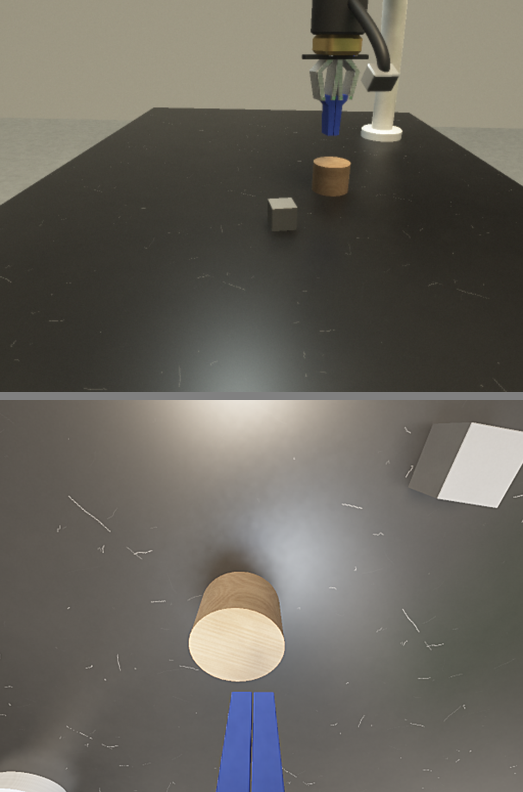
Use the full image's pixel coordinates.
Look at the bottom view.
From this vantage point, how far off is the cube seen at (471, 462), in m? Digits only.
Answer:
0.124
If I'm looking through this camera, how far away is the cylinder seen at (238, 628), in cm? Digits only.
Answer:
15.3
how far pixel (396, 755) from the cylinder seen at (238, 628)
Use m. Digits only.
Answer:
0.262
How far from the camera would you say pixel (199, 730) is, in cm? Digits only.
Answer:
27.2
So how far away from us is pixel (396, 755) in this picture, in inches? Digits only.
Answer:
11.7
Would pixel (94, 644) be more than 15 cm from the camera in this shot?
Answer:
Yes.
